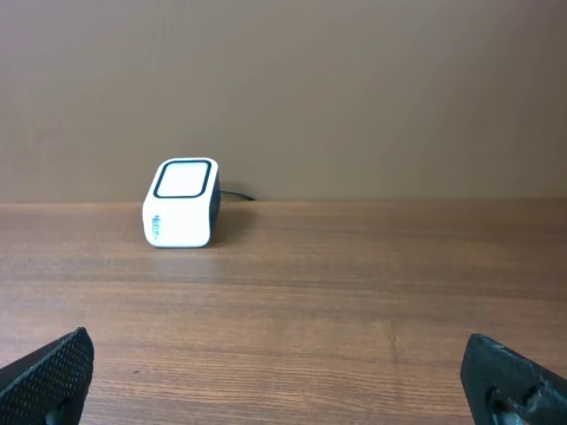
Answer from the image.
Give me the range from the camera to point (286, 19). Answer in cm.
52.6 cm

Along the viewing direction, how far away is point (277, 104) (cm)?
57.8 cm

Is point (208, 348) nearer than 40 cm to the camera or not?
yes

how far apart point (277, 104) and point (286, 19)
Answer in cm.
11.7 cm

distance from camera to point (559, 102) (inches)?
21.6 in

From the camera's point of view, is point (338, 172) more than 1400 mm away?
no

